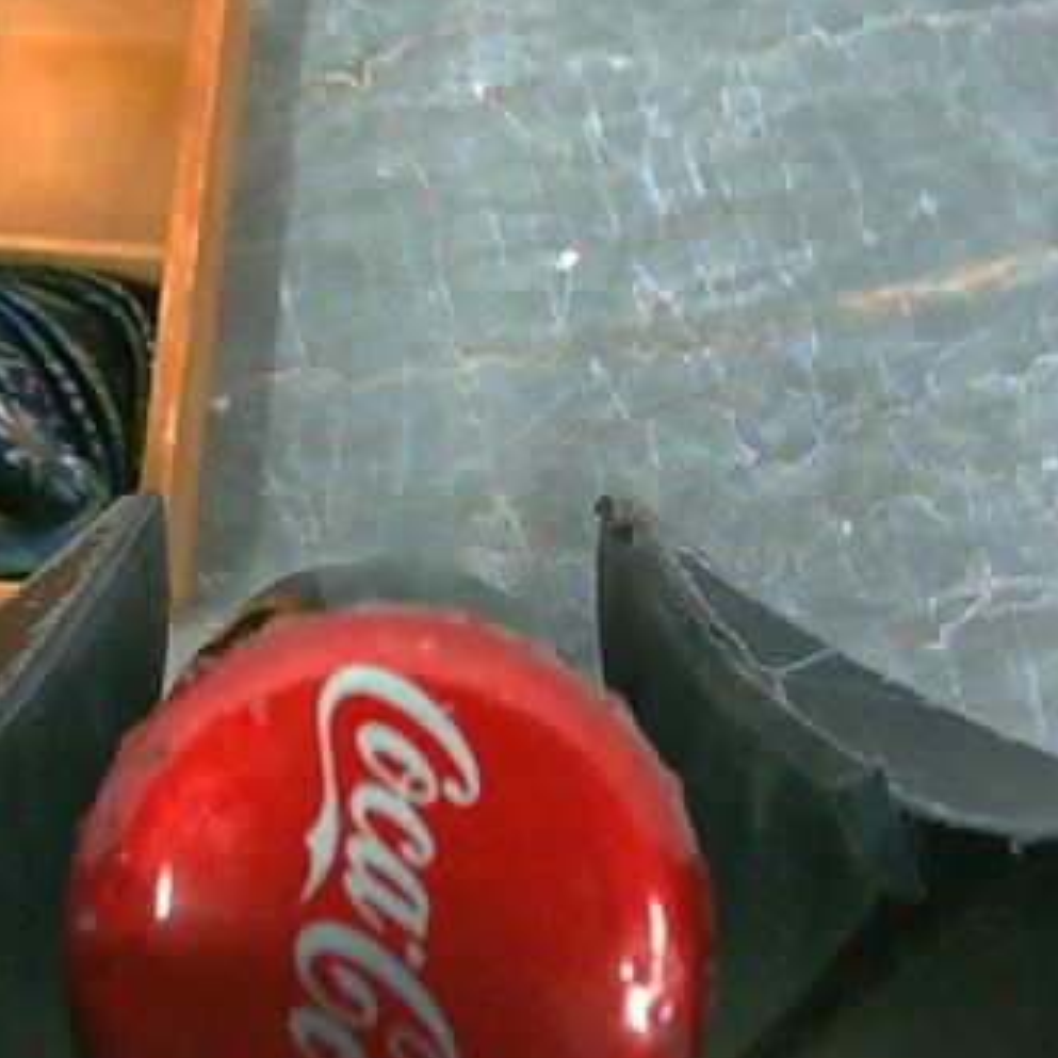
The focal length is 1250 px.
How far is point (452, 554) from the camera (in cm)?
33.7
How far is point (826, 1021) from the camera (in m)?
0.074
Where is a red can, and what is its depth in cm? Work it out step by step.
Position in the image: (385, 918)
Edge pixels: (71, 883), (704, 883)
Size in the image = 704 - 71 = 633 px
Actual size ≈ 4.5 cm
Distance = focal length · actual size / size in the image = 1250 · 4.5 / 633 = 8.9 cm
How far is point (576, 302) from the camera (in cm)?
35.5
